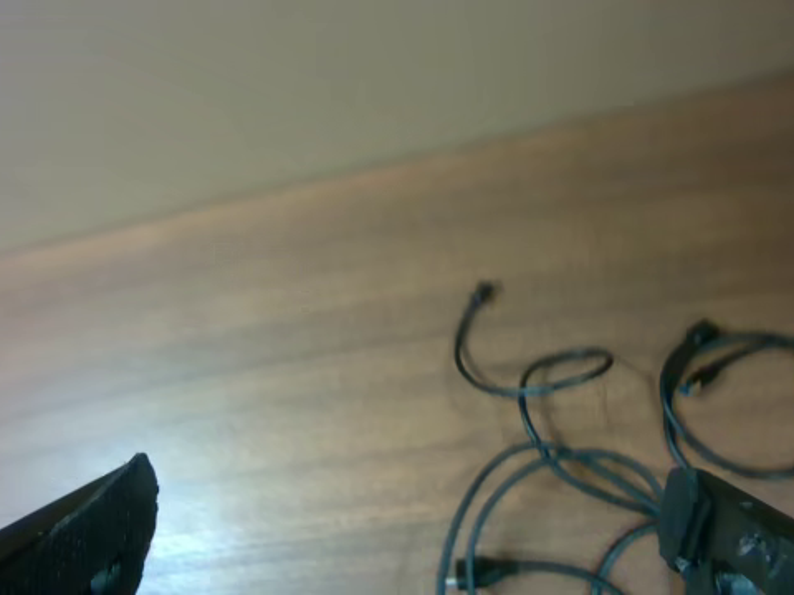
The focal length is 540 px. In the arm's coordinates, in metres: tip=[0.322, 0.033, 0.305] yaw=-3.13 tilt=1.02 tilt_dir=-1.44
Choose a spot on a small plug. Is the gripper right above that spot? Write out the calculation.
Small plug: at (493, 569)
Where the gripper would land: below the picture
Error right in the picture: about -0.008 m
Error up in the picture: about 0.022 m
Picture right, in the arm's axes = (cos(yaw), sin(yaw)) = (cos(-3.13), sin(-3.13)) = (-1.000, -0.012)
Picture up, in the arm's axes = (-sin(yaw), cos(yaw)) = (0.012, -1.000)
Move = error right * picture right + error up * picture up = -0.008 * (-1.000, -0.012) + 0.022 * (0.012, -1.000) = (0.008, -0.022) m
Goal = tip + move = (0.322, 0.033) + (0.008, -0.022) = (0.330, 0.011) m
Length of the move = sqrt(0.008^2 + (-0.022)^2) = 0.023 m
Lined up (within 0.02 m)? 0.023 >= 0.02, so no
